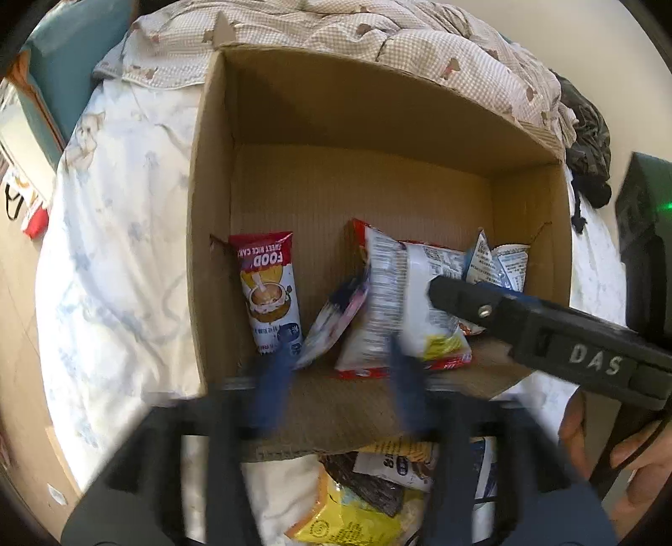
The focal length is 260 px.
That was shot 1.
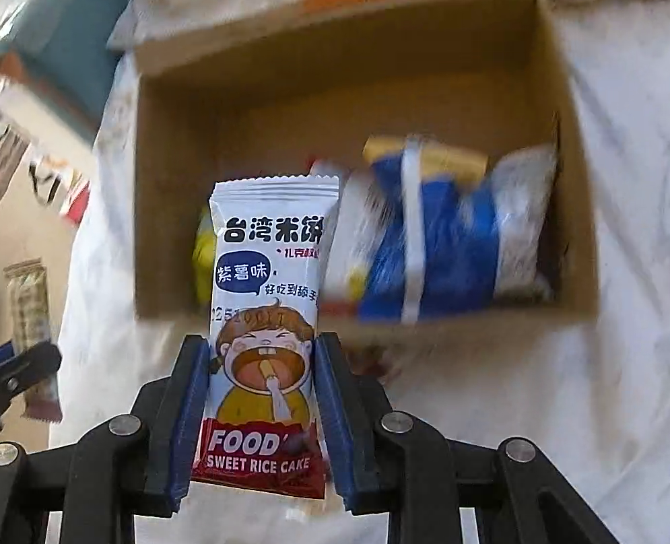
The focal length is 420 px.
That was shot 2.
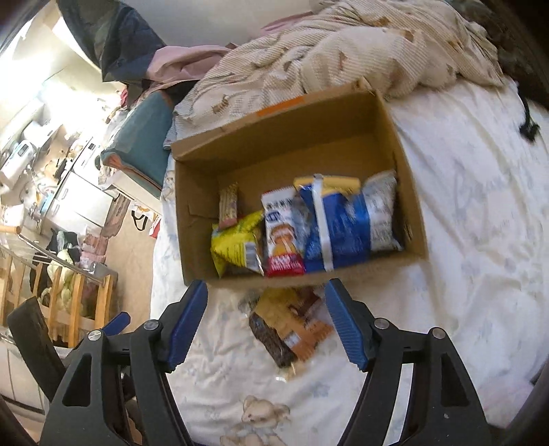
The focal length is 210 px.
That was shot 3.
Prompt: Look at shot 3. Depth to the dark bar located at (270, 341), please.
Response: It's about 0.252 m away.

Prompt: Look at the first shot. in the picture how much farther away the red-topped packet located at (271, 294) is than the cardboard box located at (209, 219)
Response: Depth difference is 0.067 m.

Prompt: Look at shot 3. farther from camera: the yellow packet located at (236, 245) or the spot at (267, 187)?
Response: The spot at (267, 187), it's more distant.

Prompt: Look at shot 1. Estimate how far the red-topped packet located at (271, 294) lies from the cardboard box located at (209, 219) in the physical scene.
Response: The distance is about 0.078 m.

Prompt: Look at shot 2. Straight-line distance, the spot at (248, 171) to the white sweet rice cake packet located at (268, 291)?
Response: I'd say 0.239 m.

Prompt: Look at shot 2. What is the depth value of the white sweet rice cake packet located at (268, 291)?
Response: The camera is 0.123 m from the white sweet rice cake packet located at (268, 291).

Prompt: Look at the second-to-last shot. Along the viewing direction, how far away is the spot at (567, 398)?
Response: It's about 0.230 m away.

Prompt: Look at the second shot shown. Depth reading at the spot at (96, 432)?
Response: That's 0.070 m.

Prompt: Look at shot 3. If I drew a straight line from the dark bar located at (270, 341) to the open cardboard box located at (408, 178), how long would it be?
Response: It's about 0.251 m.

